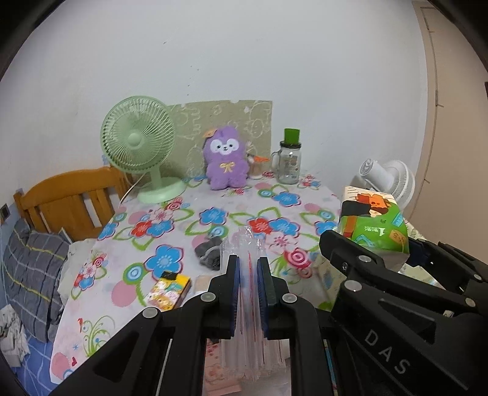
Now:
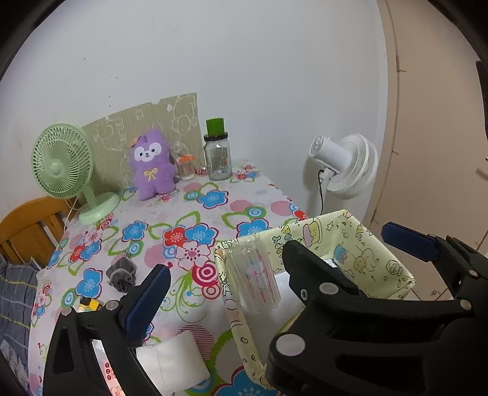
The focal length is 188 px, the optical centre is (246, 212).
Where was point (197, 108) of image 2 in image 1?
[270, 115]
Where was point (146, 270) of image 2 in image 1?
[237, 252]
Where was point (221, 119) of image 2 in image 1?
[297, 131]
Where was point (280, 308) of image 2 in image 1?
hidden
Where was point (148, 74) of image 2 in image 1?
[230, 74]
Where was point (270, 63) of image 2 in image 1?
[335, 87]
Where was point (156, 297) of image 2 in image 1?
on the gripper
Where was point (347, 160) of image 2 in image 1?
[389, 183]
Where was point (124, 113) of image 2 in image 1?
[202, 105]
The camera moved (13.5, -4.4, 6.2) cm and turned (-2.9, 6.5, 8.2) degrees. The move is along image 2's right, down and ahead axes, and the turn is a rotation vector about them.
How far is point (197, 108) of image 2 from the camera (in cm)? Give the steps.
Same point in image 1: (270, 115)
Lens distortion: too large to triangulate
Depth ≈ 55.3 cm
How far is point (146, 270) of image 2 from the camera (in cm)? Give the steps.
Same point in image 1: (237, 252)
Lens distortion: too large to triangulate
Depth ≈ 30.1 cm
